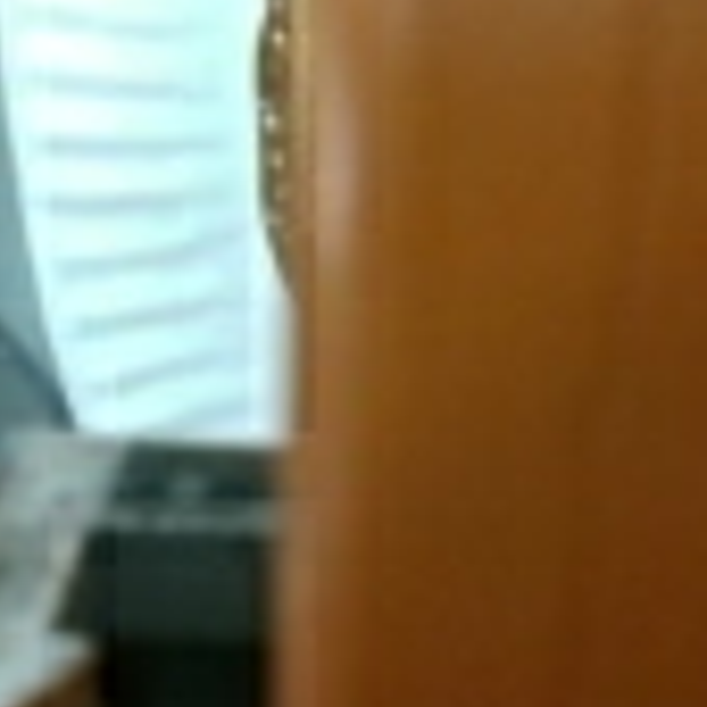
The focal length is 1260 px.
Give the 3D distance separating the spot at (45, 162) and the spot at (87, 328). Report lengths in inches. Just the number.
1.0
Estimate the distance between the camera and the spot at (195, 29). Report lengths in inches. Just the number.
6.7
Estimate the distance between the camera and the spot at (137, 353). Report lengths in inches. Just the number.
7.3
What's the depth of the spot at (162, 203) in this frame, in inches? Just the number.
7.0
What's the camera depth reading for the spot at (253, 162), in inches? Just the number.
6.9
